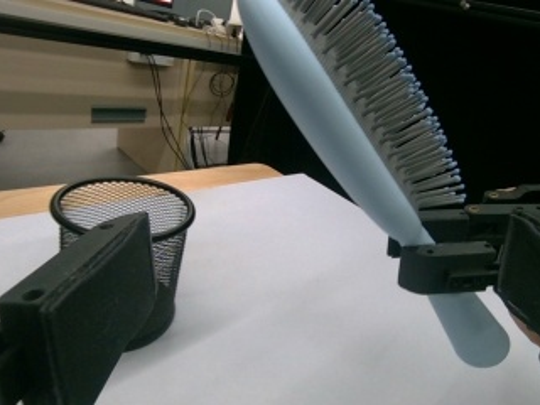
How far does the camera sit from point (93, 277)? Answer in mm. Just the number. 67
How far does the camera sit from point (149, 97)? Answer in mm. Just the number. 1519
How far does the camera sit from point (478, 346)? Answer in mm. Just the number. 193
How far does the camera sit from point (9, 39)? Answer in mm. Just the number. 1140
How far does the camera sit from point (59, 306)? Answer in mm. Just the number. 58
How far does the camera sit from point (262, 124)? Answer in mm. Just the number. 1501
